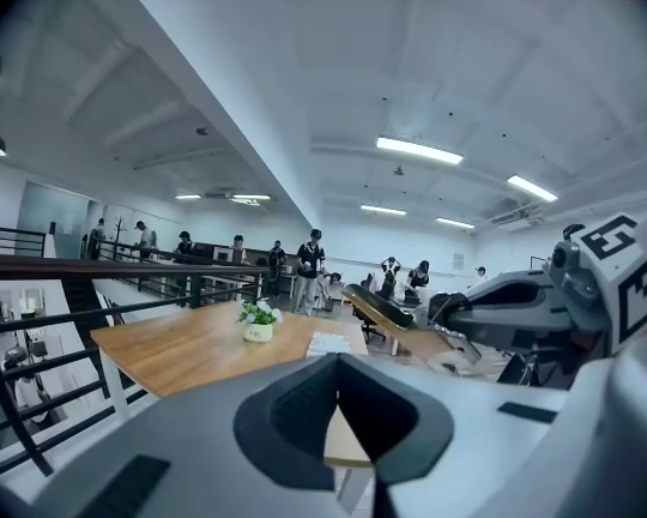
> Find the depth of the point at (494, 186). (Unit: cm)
257.4
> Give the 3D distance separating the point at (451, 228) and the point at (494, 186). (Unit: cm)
221.3
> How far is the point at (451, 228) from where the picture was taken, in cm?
466.9
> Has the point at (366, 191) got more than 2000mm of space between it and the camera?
yes
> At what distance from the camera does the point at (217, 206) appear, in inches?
207.2
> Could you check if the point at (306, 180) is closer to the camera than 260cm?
no
